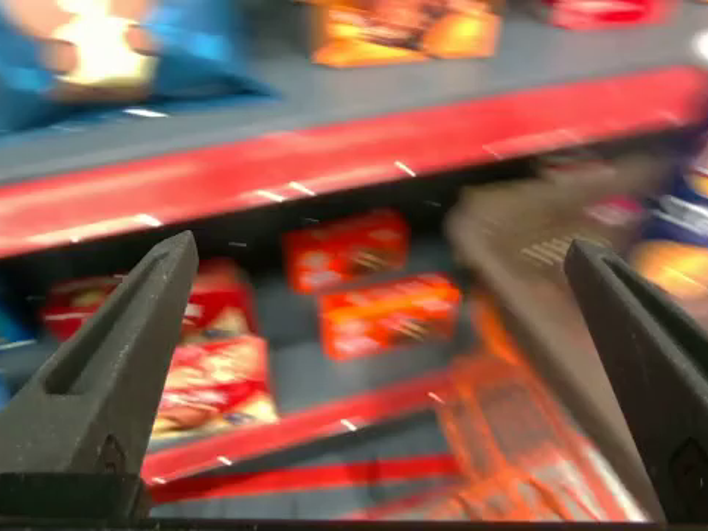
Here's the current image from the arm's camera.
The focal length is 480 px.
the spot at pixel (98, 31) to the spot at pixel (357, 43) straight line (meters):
0.181
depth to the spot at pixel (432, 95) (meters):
0.349
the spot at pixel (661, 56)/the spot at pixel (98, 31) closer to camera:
spot at pixel (98, 31)
